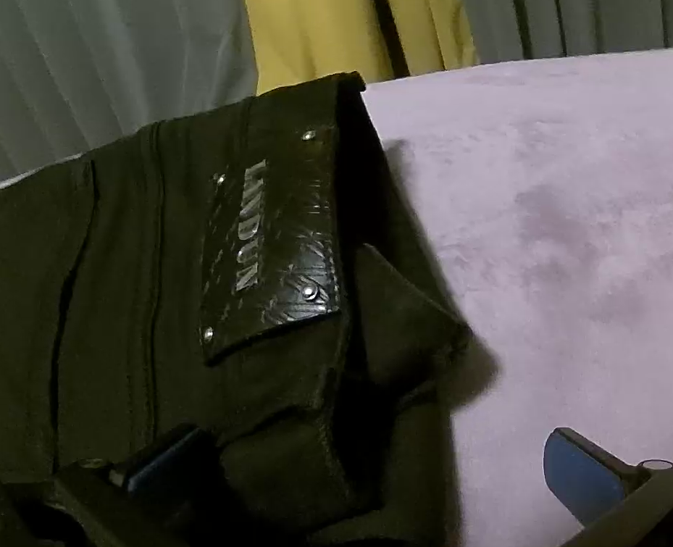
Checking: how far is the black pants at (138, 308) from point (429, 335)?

About 10.6 centimetres

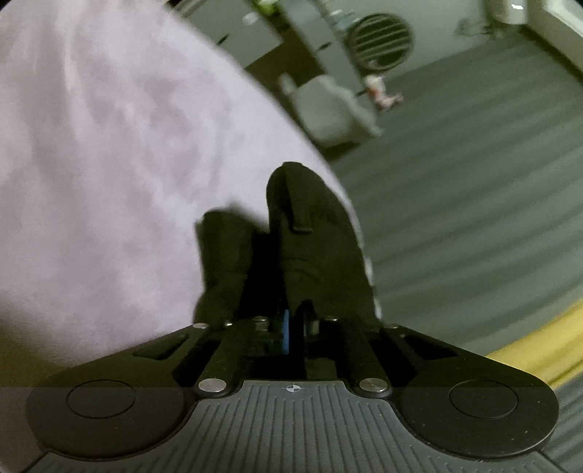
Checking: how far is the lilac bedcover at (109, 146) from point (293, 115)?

About 142.7 centimetres

